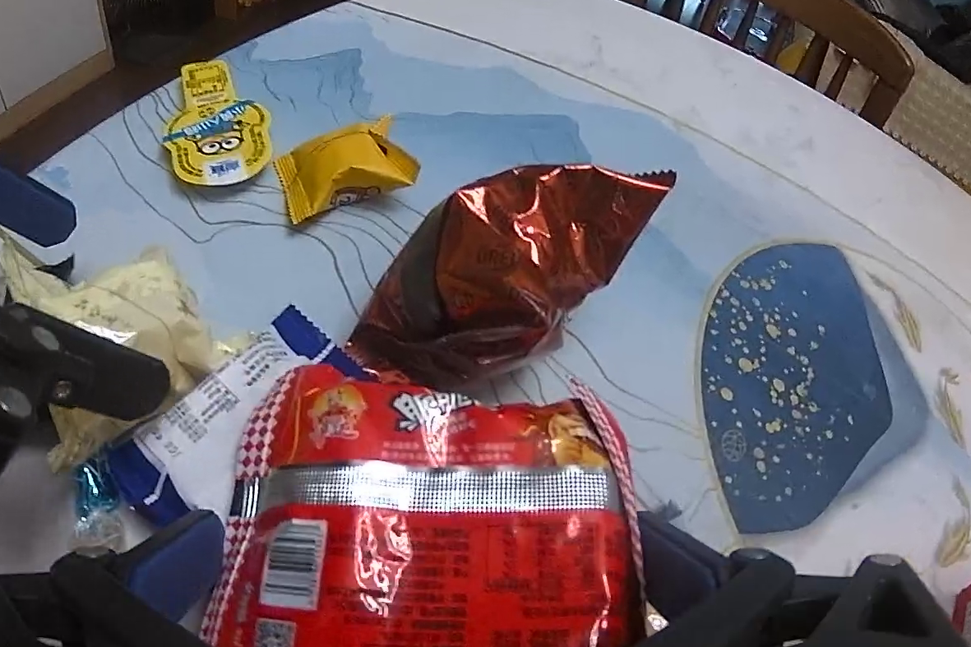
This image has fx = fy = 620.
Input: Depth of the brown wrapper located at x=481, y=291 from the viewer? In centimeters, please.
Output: around 16 cm
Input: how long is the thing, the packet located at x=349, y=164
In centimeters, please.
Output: around 5 cm
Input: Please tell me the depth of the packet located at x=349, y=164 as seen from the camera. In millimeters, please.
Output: around 231 mm
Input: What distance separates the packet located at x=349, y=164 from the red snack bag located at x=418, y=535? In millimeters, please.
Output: around 164 mm
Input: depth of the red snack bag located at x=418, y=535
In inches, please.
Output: around 5 in
